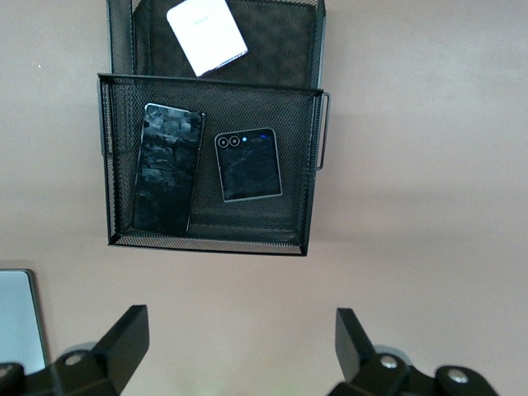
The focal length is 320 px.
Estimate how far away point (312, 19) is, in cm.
46.9
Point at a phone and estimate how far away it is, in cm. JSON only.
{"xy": [173, 131], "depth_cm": 38.3}
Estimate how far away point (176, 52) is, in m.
0.476
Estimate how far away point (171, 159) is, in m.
0.389
